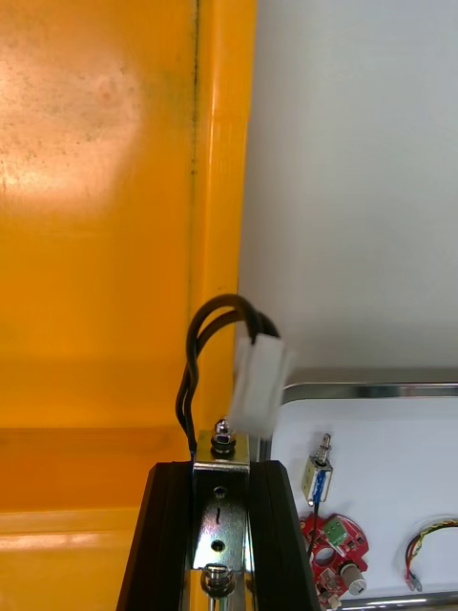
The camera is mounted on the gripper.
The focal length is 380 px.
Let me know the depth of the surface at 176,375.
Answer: The camera is 10.1 inches from the surface at 176,375.
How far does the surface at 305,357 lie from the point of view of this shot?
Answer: Around 10.3 inches.
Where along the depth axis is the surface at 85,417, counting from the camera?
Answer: Estimated at 10.2 inches.
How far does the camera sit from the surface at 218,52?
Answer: I'd estimate 5.7 inches.
